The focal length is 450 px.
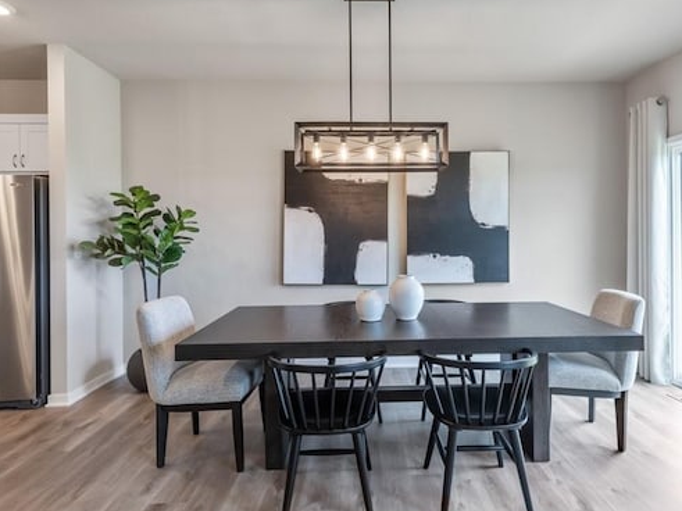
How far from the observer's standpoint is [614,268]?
4.24 metres

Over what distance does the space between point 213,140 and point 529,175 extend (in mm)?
3114

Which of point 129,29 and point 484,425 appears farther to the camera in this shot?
point 129,29

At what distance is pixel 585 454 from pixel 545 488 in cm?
50

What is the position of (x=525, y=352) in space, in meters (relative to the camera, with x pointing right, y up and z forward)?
(0.94, -0.49, 2.20)

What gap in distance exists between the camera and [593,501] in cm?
211

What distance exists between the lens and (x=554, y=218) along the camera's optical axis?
427cm

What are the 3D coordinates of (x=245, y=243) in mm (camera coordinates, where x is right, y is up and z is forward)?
(-917, 119, 4392)

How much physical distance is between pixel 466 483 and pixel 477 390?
47 cm

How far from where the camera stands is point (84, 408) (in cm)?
361

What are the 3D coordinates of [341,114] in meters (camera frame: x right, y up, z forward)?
(0.01, 1.38, 4.33)

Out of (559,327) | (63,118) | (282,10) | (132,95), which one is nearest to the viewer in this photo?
(559,327)

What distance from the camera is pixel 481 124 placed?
4250 mm

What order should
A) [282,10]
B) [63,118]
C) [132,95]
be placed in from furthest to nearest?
[132,95] > [63,118] > [282,10]

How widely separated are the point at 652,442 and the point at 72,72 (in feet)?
16.3

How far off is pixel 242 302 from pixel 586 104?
3.91m

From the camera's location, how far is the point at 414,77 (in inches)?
160

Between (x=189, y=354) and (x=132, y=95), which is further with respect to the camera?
(x=132, y=95)

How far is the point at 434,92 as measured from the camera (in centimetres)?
426

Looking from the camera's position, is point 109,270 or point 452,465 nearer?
point 452,465

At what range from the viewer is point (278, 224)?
436cm

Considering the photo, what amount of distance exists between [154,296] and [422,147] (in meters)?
3.08

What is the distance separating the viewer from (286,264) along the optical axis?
14.1 feet
